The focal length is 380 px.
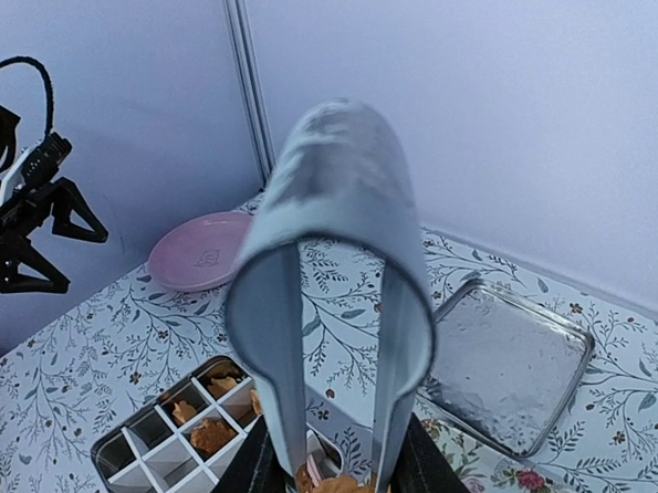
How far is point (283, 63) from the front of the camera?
63.6 centimetres

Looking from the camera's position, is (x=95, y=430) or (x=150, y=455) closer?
(x=150, y=455)

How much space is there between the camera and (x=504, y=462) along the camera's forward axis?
27.0 cm

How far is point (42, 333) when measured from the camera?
0.489 meters

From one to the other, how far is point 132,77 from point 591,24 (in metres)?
0.674

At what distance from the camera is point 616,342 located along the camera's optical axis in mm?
346

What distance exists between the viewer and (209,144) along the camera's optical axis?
27.93 inches

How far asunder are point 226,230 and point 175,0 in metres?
0.439

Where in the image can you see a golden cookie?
[341, 490]

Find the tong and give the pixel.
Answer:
[337,184]

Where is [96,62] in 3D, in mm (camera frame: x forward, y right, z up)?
(486, -383, 299)

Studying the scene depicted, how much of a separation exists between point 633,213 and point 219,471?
52.0 centimetres

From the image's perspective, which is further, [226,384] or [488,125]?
[488,125]

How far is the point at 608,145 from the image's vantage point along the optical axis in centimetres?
33.8

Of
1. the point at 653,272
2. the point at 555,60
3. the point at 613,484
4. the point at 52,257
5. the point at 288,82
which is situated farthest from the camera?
the point at 288,82

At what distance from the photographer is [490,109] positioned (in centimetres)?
42.7

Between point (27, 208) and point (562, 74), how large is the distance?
1.933 feet

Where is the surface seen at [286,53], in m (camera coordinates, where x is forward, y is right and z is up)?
(0.617, -0.077, 0.348)

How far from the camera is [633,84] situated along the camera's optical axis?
284 mm
